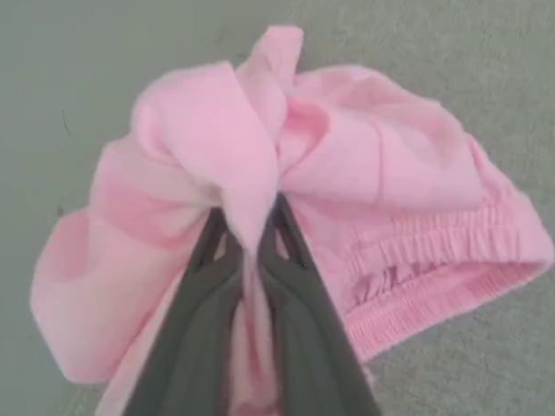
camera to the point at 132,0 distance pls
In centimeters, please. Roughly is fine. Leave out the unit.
70
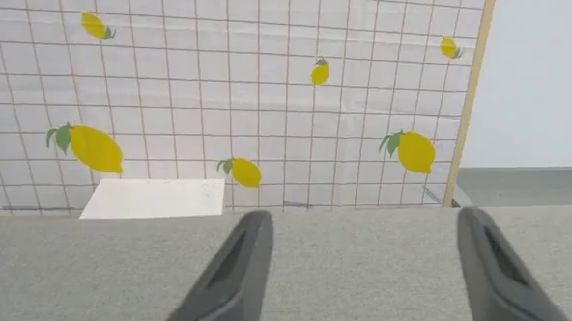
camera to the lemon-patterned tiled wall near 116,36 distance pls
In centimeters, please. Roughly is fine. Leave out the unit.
75
